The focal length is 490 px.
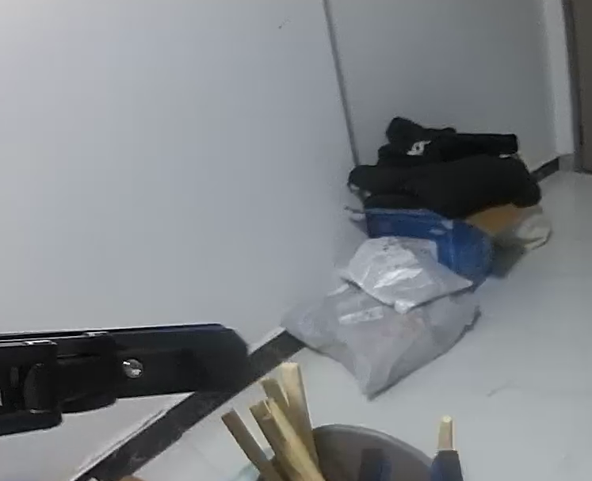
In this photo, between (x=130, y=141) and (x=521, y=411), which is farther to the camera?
(x=130, y=141)

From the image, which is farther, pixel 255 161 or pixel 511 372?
pixel 255 161

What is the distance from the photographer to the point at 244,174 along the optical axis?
3.941ft

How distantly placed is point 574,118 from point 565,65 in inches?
11.32

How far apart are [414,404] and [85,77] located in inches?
39.95

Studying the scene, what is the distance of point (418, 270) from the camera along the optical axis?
124.5 centimetres

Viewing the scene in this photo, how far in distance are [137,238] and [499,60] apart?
158.2cm

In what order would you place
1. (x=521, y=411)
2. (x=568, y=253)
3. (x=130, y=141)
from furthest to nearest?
(x=568, y=253) > (x=130, y=141) > (x=521, y=411)

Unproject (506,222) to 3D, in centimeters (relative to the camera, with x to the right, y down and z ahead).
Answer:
(58.2, -6.4, 128.8)

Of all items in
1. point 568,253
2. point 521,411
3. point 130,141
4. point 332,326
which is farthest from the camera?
point 568,253

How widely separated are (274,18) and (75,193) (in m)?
0.635

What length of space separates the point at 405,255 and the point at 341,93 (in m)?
0.499

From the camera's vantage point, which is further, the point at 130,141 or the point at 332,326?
the point at 332,326

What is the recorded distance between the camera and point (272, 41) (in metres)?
1.183

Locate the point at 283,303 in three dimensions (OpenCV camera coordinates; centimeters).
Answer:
(-3.5, 16.8, 132.4)

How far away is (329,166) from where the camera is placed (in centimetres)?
136.0

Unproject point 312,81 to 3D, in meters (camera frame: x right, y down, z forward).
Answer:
(0.028, -0.433, 1.284)

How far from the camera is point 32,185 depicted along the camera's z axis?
35.33 inches

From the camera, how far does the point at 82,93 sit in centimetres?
93.1

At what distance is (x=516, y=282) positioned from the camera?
1386 millimetres

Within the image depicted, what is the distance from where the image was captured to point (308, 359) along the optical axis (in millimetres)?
1294

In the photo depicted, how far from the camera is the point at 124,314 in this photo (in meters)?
1.057

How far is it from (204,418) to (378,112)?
3.291ft
